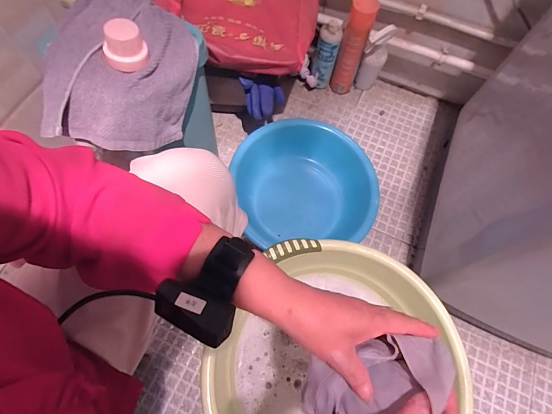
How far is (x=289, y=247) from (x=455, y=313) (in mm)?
435

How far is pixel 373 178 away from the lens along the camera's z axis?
785mm

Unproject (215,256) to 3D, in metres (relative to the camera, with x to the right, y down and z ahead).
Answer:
(-0.054, 0.044, 0.291)

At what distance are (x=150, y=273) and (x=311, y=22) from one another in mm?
712

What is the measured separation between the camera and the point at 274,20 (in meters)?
0.733

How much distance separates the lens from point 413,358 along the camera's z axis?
0.960ft

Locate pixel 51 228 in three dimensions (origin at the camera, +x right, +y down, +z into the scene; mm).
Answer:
(-181, 17, 264)

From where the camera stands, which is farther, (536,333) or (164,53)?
(536,333)

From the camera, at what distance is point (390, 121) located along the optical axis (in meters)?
0.959

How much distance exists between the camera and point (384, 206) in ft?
2.814

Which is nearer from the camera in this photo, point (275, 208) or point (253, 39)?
point (253, 39)

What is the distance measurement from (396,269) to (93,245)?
1.665 ft

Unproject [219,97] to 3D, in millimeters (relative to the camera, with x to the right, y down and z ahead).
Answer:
(-149, -288, 855)

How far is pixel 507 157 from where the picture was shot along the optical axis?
52.1cm

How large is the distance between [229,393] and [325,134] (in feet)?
1.918

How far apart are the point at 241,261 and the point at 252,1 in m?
0.697

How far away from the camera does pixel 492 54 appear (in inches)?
31.55

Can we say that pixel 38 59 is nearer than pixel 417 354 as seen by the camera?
No

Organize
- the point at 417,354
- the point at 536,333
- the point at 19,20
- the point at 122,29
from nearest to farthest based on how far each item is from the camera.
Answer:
the point at 417,354
the point at 122,29
the point at 19,20
the point at 536,333

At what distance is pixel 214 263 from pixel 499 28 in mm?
853

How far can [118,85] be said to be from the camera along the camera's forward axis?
1.554ft

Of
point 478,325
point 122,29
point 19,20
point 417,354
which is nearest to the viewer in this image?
point 417,354

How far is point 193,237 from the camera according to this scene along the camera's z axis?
29.6cm
